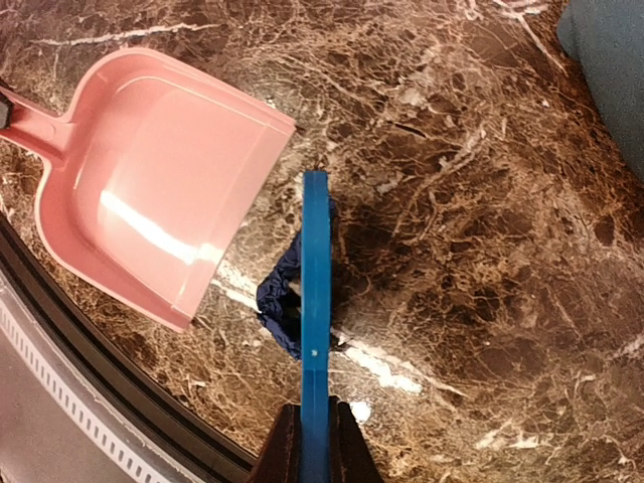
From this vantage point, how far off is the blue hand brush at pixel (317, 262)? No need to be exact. 9 centimeters or so.
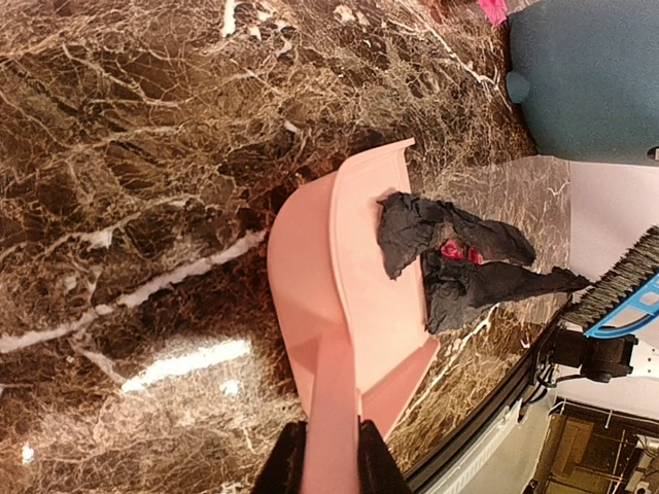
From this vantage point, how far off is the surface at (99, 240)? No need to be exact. 11 centimeters or so.
